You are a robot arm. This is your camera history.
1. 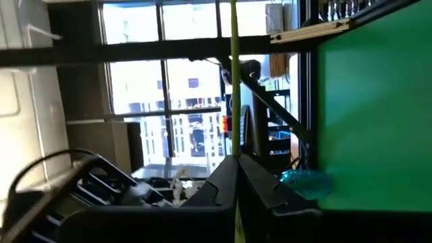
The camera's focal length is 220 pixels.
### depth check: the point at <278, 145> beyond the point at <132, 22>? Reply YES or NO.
NO

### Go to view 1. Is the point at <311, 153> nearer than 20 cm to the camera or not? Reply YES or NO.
NO

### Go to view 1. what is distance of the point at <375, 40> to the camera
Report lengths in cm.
34.1 cm

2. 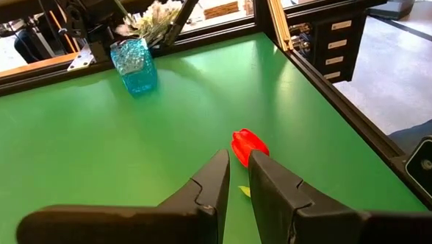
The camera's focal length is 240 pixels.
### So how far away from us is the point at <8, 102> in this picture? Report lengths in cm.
50.4 cm

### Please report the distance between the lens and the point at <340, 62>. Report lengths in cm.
66.8 cm

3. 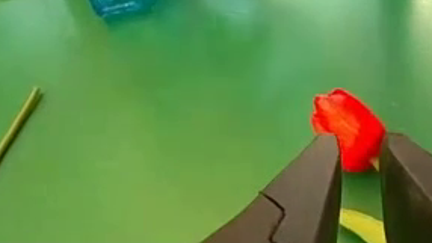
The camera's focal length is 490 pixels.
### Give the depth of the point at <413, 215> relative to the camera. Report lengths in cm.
7.6 cm

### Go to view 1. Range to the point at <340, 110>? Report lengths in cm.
44.6 cm

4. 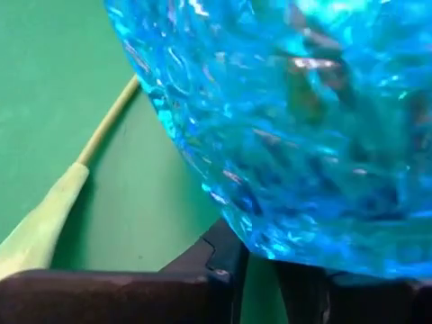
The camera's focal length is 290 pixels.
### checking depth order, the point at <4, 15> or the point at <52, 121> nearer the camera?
The point at <52, 121>

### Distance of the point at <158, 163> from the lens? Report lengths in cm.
12.2 cm

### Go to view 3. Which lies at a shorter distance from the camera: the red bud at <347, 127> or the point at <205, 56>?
The red bud at <347, 127>

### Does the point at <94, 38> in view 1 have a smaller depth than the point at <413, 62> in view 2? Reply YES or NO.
NO

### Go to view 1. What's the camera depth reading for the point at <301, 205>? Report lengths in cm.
5.8 cm

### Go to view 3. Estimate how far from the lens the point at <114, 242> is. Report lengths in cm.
28.1 cm

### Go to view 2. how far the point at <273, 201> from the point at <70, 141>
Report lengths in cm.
38.2 cm

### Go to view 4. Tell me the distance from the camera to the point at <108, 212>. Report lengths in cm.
11.1 cm

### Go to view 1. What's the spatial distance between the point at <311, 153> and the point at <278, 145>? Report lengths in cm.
27.4 cm

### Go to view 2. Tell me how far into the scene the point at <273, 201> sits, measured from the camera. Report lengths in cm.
7.0 cm

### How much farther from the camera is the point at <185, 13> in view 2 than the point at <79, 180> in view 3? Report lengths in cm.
19.3 cm

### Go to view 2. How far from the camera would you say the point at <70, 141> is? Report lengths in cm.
36.5 cm

